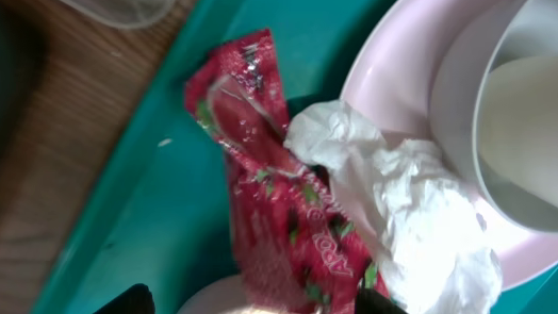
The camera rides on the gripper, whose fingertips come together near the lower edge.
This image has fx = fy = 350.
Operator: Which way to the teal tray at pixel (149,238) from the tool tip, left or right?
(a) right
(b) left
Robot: b
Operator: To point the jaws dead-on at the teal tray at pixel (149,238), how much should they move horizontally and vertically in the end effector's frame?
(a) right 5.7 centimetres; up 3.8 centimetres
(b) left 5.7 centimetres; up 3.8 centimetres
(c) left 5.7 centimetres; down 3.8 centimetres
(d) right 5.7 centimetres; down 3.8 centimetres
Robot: c
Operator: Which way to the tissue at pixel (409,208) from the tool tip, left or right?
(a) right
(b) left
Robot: a
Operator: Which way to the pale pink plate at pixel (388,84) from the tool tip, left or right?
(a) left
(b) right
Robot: b
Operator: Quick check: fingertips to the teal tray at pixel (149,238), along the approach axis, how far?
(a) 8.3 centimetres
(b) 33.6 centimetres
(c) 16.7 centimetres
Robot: a
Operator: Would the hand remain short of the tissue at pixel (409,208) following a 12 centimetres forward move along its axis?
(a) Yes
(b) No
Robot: b
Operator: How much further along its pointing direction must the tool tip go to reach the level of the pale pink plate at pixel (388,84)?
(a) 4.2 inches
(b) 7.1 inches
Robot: a
